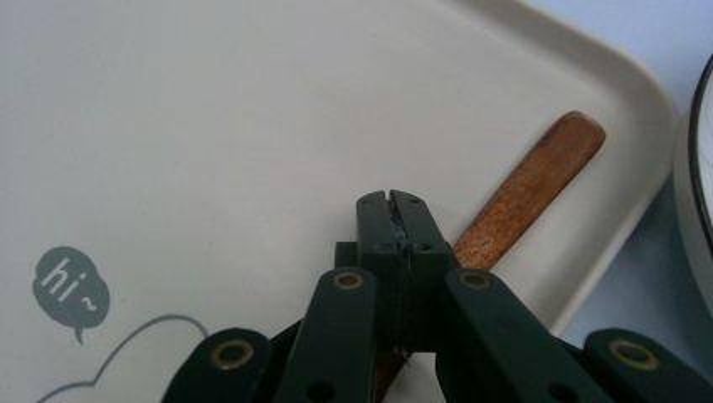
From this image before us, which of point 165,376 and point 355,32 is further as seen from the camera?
point 355,32

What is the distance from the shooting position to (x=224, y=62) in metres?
0.148

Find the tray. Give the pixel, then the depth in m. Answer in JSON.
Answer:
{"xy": [209, 126], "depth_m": 0.136}

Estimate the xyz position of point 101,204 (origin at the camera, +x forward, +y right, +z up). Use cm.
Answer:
(12.5, -8.8, -0.1)

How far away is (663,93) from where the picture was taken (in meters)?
0.119

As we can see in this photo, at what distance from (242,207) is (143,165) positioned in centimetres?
4.2

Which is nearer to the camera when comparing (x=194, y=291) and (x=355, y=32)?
(x=194, y=291)

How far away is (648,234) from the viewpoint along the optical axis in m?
0.114

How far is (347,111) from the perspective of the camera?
136 millimetres

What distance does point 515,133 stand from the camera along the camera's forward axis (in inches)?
5.10

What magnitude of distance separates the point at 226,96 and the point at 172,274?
69 millimetres

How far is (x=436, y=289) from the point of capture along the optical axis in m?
0.074

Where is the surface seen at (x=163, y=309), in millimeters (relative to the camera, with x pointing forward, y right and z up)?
(110, -58, -33)

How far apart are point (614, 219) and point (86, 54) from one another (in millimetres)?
207

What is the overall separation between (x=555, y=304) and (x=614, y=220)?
32 mm

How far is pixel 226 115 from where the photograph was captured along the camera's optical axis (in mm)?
138

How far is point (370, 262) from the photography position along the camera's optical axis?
0.076 meters

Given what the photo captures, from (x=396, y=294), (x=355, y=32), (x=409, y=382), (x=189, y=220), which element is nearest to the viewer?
(x=396, y=294)

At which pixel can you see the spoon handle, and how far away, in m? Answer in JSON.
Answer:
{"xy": [538, 172], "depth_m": 0.116}
